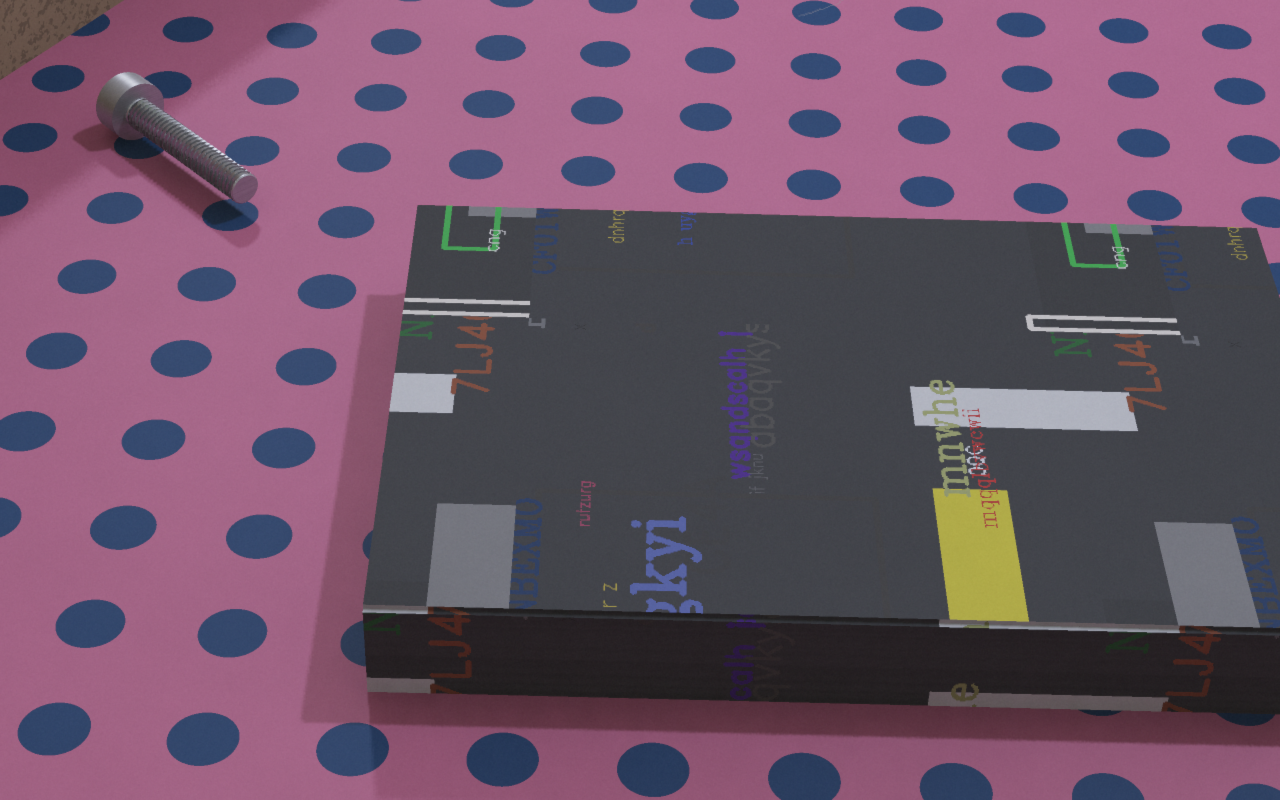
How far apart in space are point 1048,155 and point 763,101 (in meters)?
0.074

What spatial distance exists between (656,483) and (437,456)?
0.143 feet

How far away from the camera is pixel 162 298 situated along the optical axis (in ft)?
1.805

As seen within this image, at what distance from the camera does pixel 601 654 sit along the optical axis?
45.0 cm

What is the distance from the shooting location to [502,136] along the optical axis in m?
0.606

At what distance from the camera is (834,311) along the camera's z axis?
517 millimetres

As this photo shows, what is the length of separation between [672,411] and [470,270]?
0.064 metres

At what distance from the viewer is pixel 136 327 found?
21.33 inches

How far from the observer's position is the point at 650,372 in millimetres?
499

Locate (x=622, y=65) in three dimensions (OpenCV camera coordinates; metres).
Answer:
(-0.005, -0.088, 0.634)

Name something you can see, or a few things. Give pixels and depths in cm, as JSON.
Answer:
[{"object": "book", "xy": [831, 462], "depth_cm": 47.9}]

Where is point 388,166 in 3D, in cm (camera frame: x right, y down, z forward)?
(-6.2, -5.7, 59.4)

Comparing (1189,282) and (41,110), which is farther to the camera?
(41,110)

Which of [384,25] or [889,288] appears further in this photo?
[384,25]

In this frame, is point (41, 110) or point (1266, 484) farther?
point (41, 110)

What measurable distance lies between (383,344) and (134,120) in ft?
0.333

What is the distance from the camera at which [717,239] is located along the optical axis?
53.7 cm

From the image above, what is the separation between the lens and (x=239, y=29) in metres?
0.643
